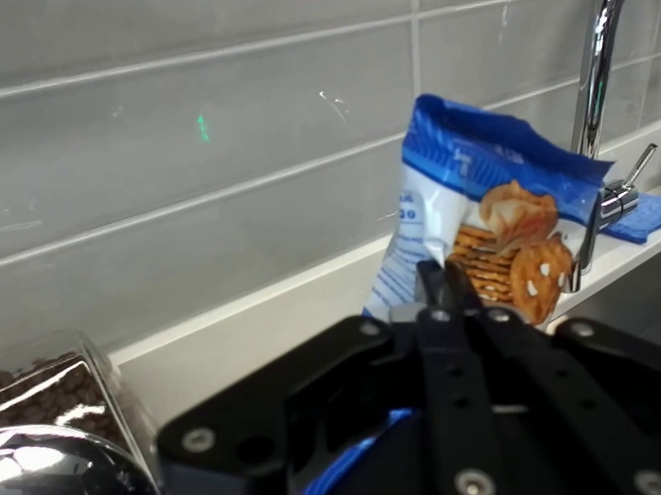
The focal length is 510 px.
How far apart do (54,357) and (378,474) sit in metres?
0.294

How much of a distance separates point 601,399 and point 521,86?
0.539 meters

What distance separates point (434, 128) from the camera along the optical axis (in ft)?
0.521

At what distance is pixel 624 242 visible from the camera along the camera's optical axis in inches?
26.10

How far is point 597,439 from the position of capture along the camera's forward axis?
7.6 cm

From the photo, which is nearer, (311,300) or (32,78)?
(32,78)

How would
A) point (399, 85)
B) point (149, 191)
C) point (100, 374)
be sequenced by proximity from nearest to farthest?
point (100, 374), point (149, 191), point (399, 85)

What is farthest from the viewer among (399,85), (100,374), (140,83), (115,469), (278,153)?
(399,85)

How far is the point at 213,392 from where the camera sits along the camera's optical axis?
0.465 meters

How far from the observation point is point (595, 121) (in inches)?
22.37

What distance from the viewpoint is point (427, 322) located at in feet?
0.405

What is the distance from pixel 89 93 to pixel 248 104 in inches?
4.48

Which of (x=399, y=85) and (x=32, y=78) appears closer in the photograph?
(x=32, y=78)

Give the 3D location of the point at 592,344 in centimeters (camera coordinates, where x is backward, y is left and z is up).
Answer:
(-11.2, -5.9, -2.2)

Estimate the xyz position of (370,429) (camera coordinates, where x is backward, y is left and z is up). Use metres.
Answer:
(-0.120, -0.010, -0.043)

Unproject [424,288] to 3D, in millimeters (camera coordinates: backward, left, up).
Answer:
(-151, -28, -12)

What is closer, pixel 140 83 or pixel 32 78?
pixel 32 78

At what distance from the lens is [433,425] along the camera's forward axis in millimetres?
80

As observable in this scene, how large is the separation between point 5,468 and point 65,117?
217 millimetres

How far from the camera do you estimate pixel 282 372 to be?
10.3 centimetres

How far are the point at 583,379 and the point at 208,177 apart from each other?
0.356 meters

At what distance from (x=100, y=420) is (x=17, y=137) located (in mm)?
191

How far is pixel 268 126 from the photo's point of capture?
1.375 ft
